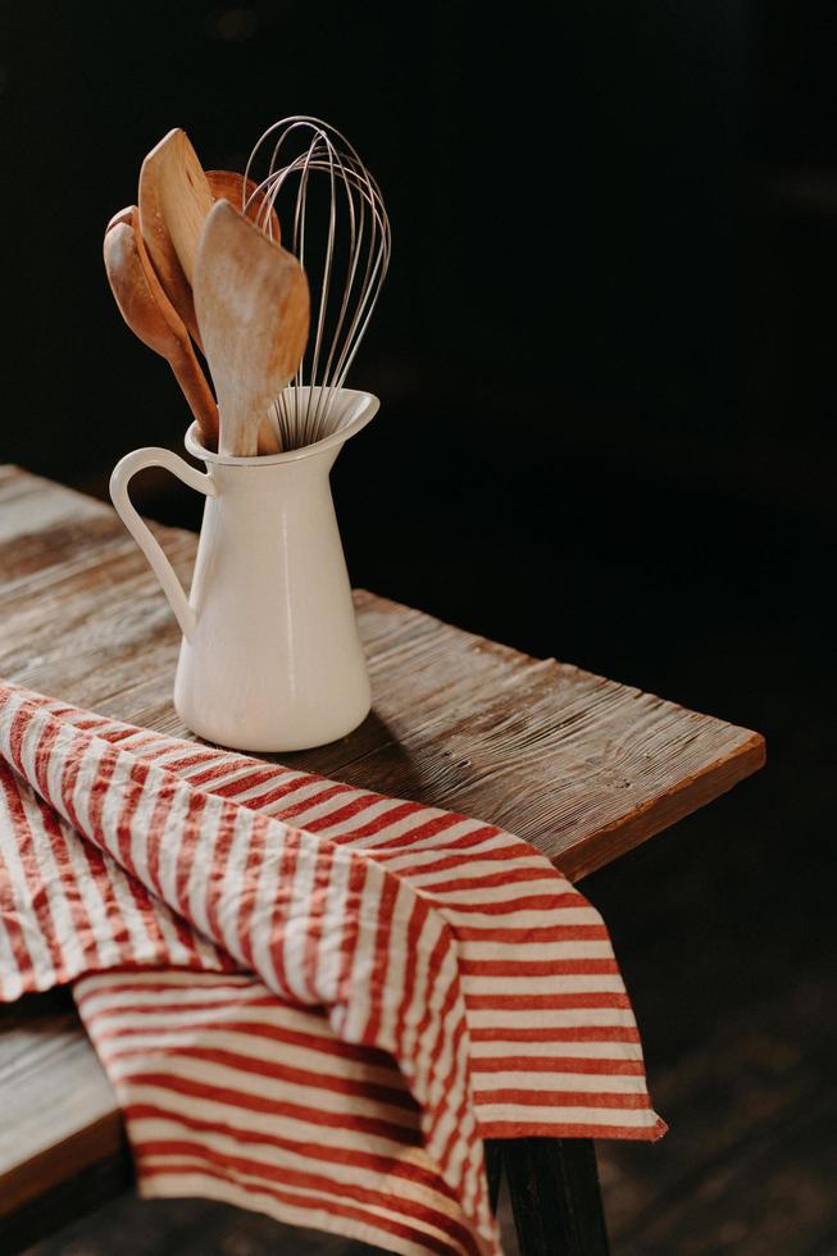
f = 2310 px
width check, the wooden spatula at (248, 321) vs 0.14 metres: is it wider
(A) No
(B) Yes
(A) No
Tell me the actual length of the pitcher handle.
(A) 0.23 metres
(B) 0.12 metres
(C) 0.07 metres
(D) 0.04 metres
(B) 0.12 metres
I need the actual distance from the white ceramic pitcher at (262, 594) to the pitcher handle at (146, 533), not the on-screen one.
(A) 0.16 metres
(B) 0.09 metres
(B) 0.09 metres
